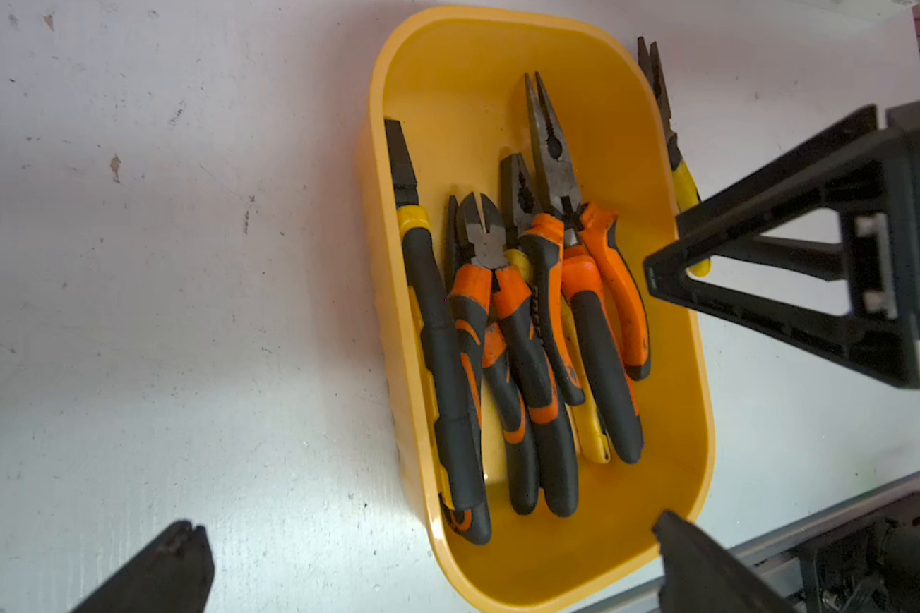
Q: Please check if the fingers are aligned to the shallow yellow plastic storage box at pixel (455, 60) within 1 in.
A: no
Q: How far ahead of the fingertips, along the gripper's axis, is the pliers at pixel (568, 242)?
A: 7.1 in
Q: Work out how far left or right the pliers at pixel (568, 242) is from the claw.
A: right: 3.1 in
